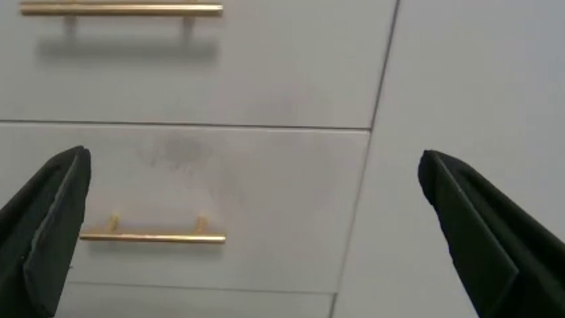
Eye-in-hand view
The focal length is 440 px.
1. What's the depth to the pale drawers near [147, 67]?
35.7cm
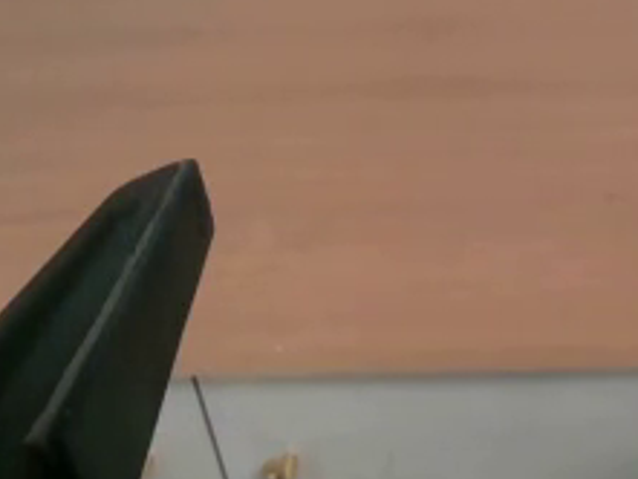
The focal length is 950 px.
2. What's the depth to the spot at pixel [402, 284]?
47.4cm
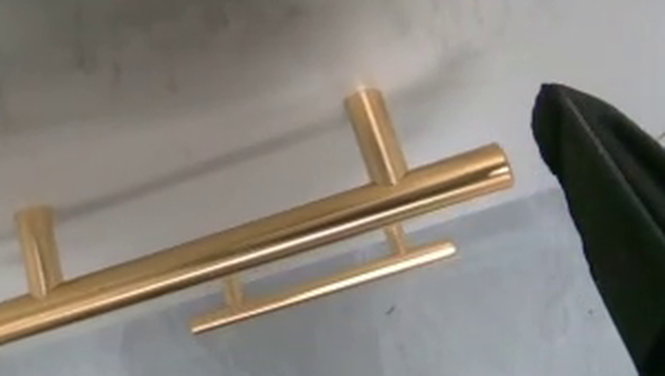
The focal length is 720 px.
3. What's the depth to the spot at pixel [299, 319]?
64.3cm
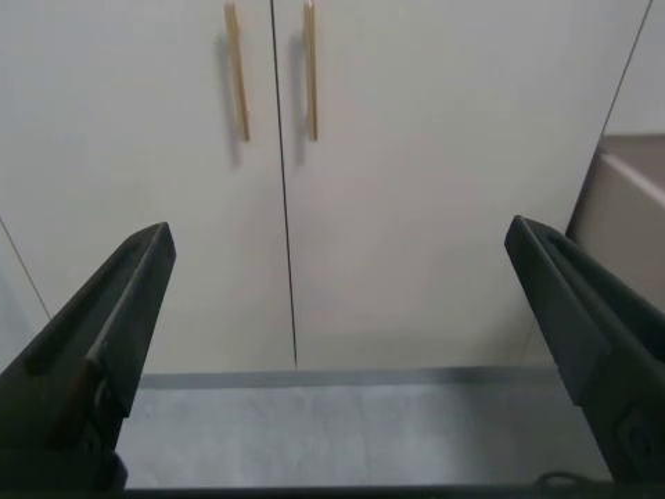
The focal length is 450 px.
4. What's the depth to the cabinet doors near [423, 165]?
59.7cm
